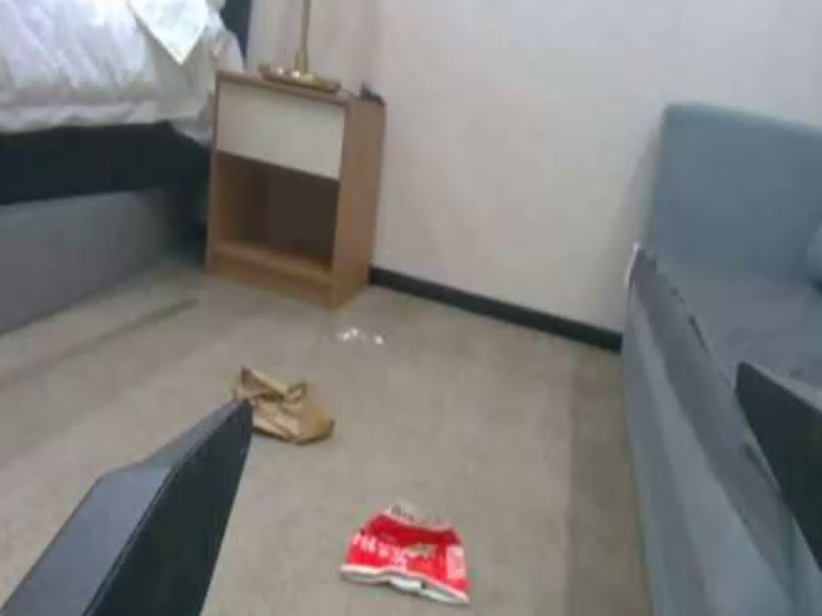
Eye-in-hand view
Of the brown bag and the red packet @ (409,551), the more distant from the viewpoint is the brown bag.
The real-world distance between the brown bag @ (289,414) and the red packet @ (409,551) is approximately 0.35 m.
